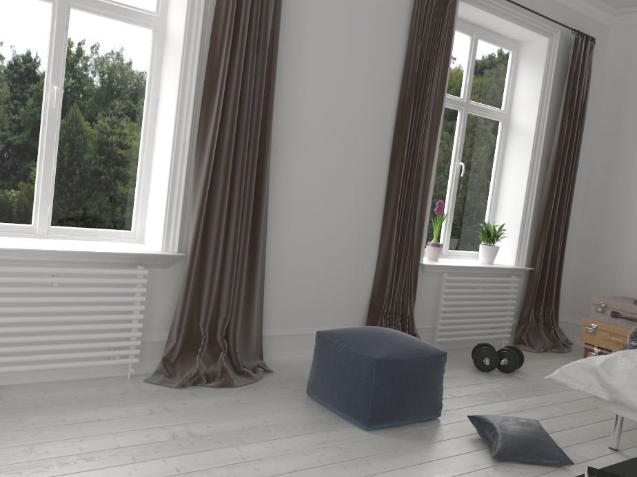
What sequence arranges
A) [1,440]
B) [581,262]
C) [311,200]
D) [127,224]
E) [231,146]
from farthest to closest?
[581,262] → [311,200] → [127,224] → [231,146] → [1,440]

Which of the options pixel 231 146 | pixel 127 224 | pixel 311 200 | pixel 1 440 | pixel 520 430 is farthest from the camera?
pixel 311 200

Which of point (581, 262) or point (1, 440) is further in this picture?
point (581, 262)

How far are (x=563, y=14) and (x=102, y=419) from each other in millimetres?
4676

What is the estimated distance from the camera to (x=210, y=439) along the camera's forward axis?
2.64 meters

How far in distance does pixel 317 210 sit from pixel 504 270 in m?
1.96

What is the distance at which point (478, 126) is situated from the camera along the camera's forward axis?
5.20m

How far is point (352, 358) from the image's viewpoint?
3.00m

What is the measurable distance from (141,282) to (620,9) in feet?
15.6

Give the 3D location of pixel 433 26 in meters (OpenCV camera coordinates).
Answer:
(0.78, -1.45, 4.15)

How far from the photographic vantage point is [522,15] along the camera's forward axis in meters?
4.79

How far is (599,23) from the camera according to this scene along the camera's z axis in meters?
5.40

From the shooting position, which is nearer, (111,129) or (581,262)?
(111,129)

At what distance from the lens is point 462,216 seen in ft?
17.2

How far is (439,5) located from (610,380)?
2650 millimetres

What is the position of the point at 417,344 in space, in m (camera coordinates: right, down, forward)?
(0.51, 0.55, 3.16)

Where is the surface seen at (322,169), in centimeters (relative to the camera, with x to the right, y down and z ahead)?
(2, -44, 390)

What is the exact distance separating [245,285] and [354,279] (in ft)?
3.02

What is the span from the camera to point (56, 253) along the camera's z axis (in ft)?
9.80

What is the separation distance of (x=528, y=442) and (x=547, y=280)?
2.80 meters

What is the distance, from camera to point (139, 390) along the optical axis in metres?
3.11

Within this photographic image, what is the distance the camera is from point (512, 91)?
5343 mm

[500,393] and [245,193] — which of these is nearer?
[245,193]
